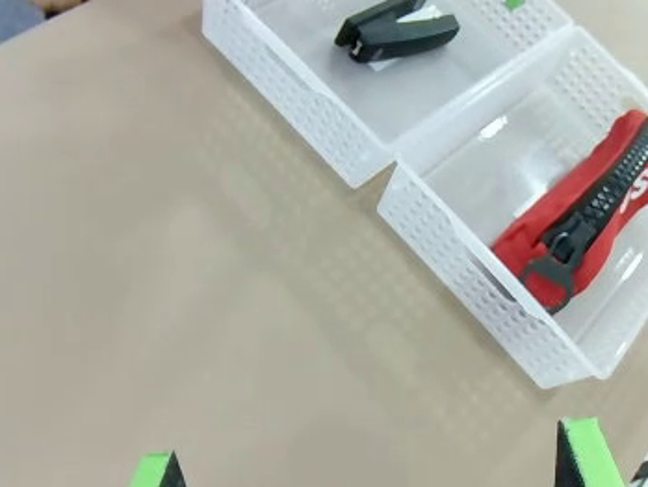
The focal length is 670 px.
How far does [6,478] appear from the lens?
1.181 ft

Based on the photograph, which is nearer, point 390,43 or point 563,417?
point 563,417

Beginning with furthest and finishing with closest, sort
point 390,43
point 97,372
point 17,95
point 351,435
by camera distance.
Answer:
1. point 390,43
2. point 17,95
3. point 351,435
4. point 97,372

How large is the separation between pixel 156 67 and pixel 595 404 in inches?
17.57

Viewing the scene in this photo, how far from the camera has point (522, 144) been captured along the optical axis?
60.2 centimetres

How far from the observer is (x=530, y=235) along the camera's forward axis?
0.515 meters

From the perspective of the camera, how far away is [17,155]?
1.495ft

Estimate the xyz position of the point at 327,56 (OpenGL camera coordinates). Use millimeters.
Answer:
(3, 164, -578)

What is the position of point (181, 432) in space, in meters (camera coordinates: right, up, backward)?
(-0.090, -0.118, -0.406)

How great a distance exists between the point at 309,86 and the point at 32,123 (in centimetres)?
21.0

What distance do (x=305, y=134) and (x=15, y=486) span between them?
1.088 ft

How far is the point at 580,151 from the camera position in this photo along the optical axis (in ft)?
2.036

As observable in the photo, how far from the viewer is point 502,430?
0.469 metres

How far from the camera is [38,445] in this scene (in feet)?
1.232

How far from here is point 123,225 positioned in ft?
1.497

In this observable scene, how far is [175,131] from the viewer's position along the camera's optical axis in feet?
1.649

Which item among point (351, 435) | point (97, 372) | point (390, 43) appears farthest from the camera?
point (390, 43)

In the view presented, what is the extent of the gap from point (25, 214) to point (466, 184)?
0.352m

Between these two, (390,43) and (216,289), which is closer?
(216,289)

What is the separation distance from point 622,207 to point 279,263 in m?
0.281

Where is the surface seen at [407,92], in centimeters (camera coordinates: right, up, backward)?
(7.4, 13.5, -58.7)

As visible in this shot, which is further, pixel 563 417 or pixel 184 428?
pixel 563 417

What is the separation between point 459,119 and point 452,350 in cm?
17.8
